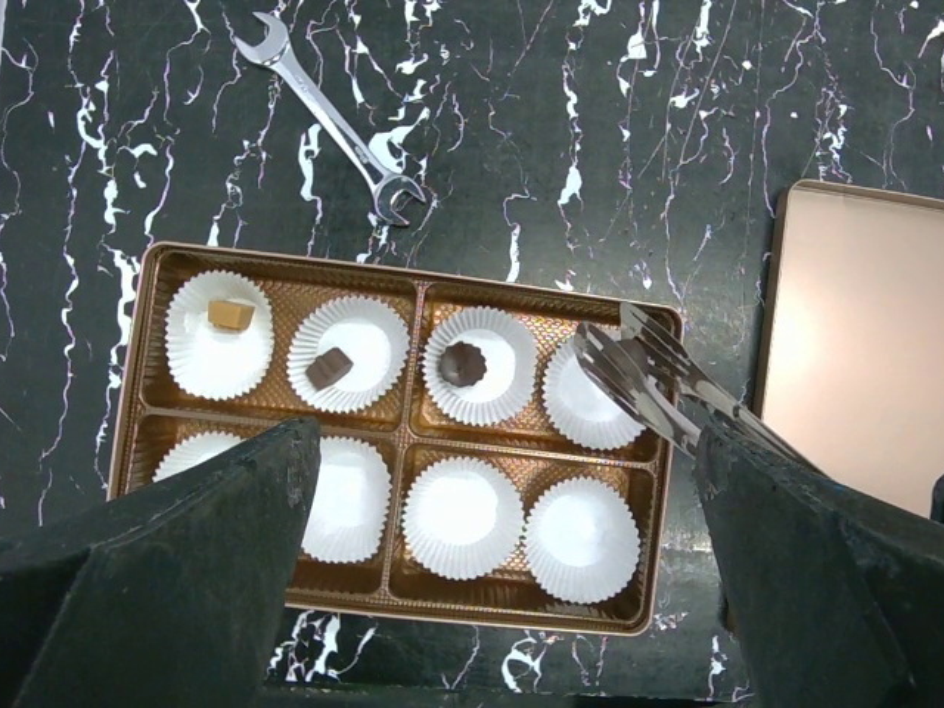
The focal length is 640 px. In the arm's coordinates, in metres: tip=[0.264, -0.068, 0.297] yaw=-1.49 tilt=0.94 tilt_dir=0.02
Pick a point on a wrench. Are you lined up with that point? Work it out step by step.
Wrench: at (272, 55)
Spot straight below the gripper: (476, 413)
Offset right in the image ~ -0.137 m
Offset up in the image ~ 0.239 m
Image right, in the arm's axes = (cos(yaw), sin(yaw)) = (cos(-1.49), sin(-1.49)) = (0.081, -0.997)
Image up, in the arm's axes = (-sin(yaw), cos(yaw)) = (0.997, 0.081)
Move = offset right * image right + offset up * image up = -0.137 * (0.081, -0.997) + 0.239 * (0.997, 0.081) = (0.227, 0.156) m
New position = tip + move = (0.264, -0.068) + (0.227, 0.156) = (0.491, 0.088) m
Distance to move = sqrt(0.227**2 + 0.156**2) = 0.275 m
Lined up (within 0.02 m)? 0.275 >= 0.02, so no
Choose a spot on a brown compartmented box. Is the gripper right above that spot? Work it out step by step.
Brown compartmented box: at (385, 586)
Spot straight below the gripper: (476, 413)
Offset right in the image ~ -0.054 m
Offset up in the image ~ -0.100 m
Image right, in the arm's axes = (cos(yaw), sin(yaw)) = (cos(-1.49), sin(-1.49)) = (0.081, -0.997)
Image up, in the arm's axes = (-sin(yaw), cos(yaw)) = (0.997, 0.081)
Move = offset right * image right + offset up * image up = -0.054 * (0.081, -0.997) + (-0.100) * (0.997, 0.081) = (-0.104, 0.046) m
New position = tip + move = (0.264, -0.068) + (-0.104, 0.046) = (0.160, -0.022) m
Distance to move = sqrt((-0.104)**2 + 0.046**2) = 0.114 m
Lined up (within 0.02 m)? 0.114 >= 0.02, so no
